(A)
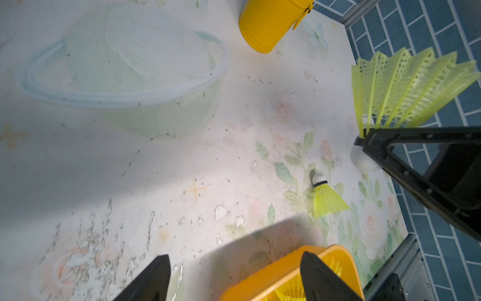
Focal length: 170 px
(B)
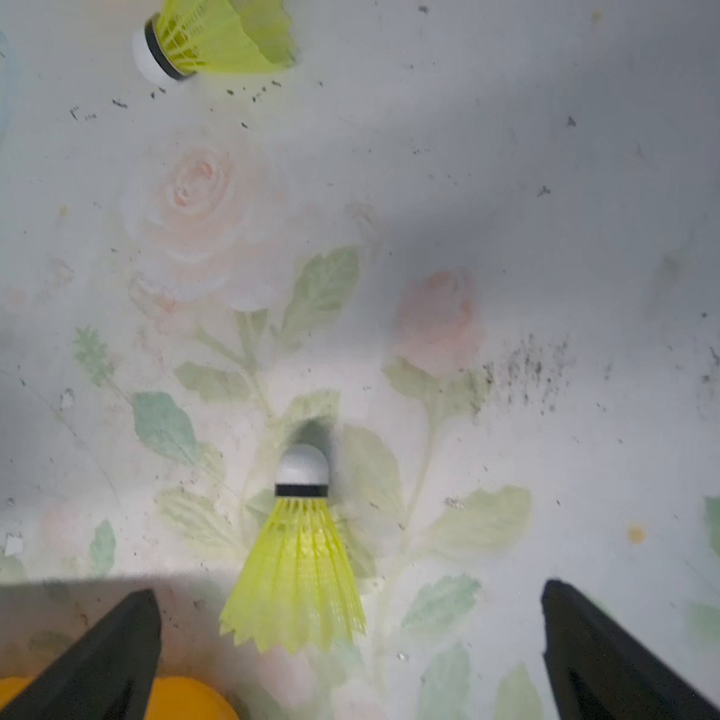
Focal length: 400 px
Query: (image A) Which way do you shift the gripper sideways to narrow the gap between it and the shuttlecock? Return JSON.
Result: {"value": "right"}
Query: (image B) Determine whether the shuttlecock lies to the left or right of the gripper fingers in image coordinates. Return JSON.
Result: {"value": "left"}
